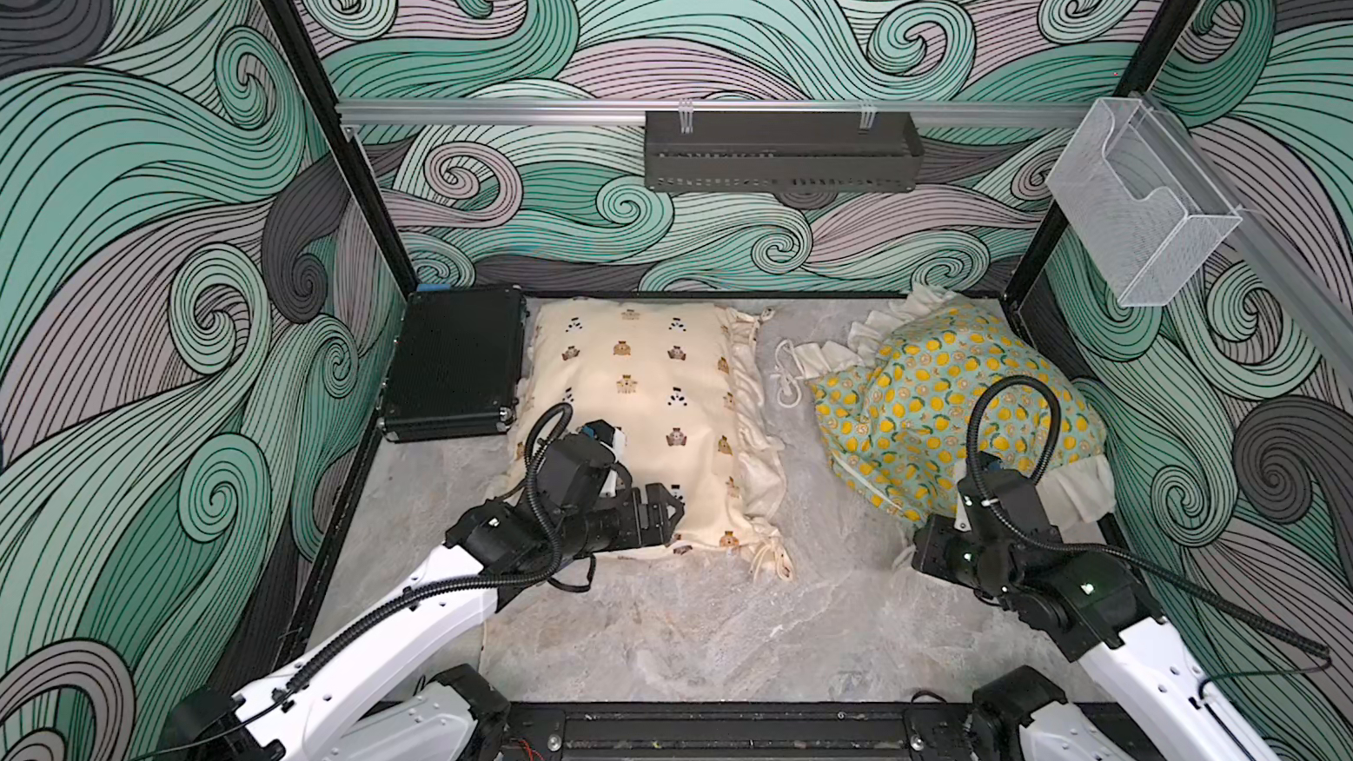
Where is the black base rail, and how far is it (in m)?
(745, 740), 0.760 m
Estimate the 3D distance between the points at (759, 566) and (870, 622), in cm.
16.3
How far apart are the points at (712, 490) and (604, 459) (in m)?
0.30
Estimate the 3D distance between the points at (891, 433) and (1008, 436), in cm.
16.3
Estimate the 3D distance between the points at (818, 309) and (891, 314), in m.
0.14
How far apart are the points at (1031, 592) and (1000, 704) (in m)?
0.20
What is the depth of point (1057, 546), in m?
0.57
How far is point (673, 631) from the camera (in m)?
0.84
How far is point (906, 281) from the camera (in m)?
1.26
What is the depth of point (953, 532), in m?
0.69
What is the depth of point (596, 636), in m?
0.83
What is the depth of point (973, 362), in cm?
99.2
